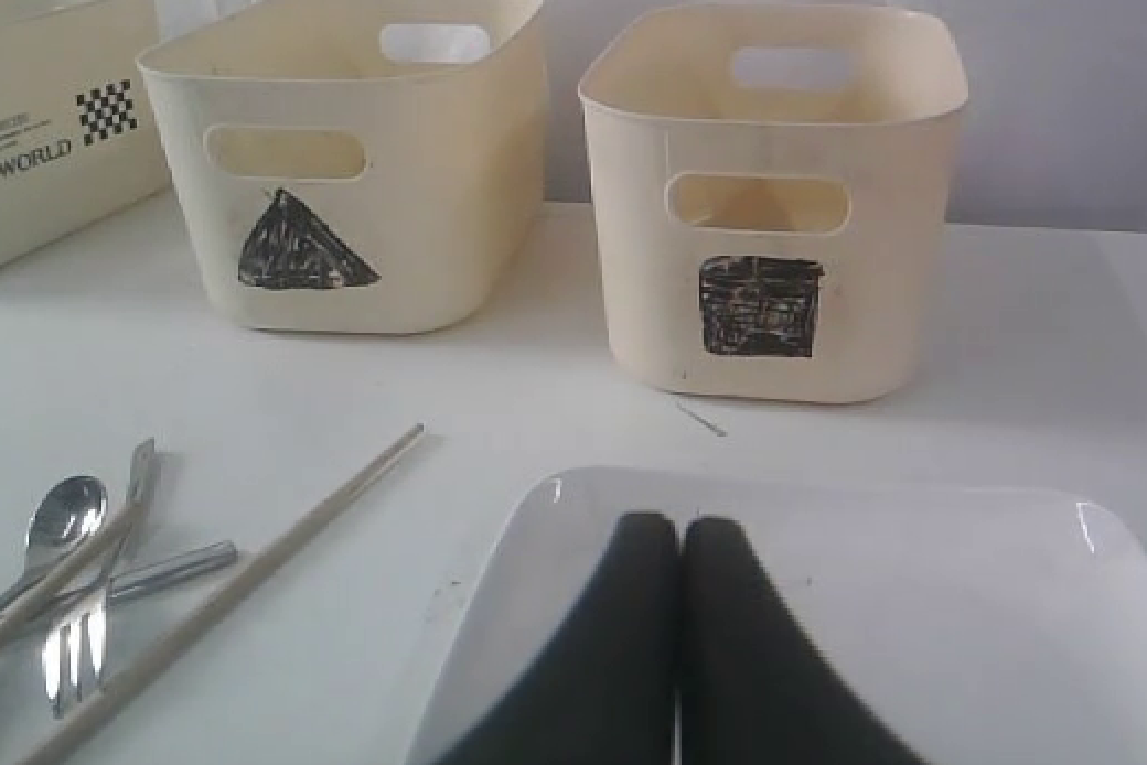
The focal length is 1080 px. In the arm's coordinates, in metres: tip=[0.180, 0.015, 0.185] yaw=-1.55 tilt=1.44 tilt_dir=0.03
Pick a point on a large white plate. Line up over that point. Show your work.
Large white plate: at (969, 653)
Spot straight below the gripper: below the picture
Gap right in the picture ≈ 0.091 m
Gap up in the picture ≈ 0.183 m
Picture right, in the arm's axes = (cos(yaw), sin(yaw)) = (cos(-1.55), sin(-1.55)) = (0.021, -1.000)
Picture up, in the arm's axes = (-sin(yaw), cos(yaw)) = (1.000, 0.021)
Move = gap right × picture right + gap up × picture up = 0.091 × (0.021, -1.000) + 0.183 × (1.000, 0.021) = (0.185, -0.087) m
Goal = tip + move = (0.180, 0.015) + (0.185, -0.087) = (0.365, -0.072) m
Distance to move = √(0.185² + (-0.087)²) = 0.204 m
Lined up to begin with (within 0.02 m)? 0.204 ≥ 0.02, so no
